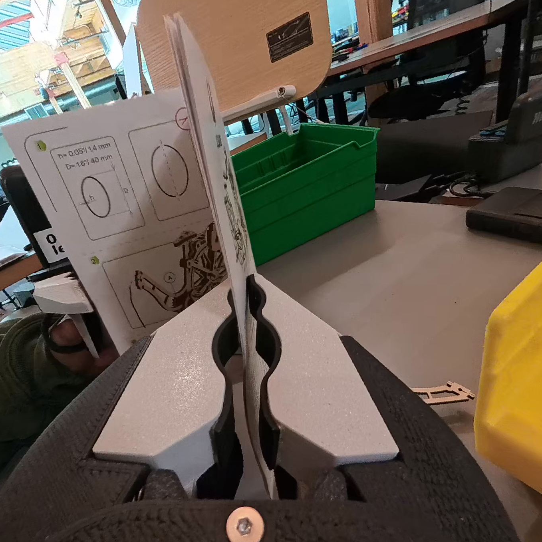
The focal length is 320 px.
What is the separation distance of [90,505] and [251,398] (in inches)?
3.32

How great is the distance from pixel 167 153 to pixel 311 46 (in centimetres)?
48.0

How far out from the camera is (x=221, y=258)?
0.559 feet

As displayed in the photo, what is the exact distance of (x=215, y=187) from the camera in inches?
4.20

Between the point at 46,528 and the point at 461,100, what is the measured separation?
2.040m

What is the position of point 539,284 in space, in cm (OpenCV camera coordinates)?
(10.6, 0.7, 13.8)

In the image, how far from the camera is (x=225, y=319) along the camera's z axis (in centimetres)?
10.2

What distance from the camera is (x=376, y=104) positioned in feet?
7.423

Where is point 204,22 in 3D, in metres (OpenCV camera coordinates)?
(-0.115, -0.404, 0.572)

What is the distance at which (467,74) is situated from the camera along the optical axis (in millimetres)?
1979

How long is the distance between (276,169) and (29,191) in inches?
16.39

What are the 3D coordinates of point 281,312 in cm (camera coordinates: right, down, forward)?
(0.3, 1.5, 10.7)

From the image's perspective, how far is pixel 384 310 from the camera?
0.300 m

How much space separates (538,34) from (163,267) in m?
3.739

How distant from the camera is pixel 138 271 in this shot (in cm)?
16.1

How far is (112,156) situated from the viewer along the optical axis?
0.145 m

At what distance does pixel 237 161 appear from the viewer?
0.570 meters
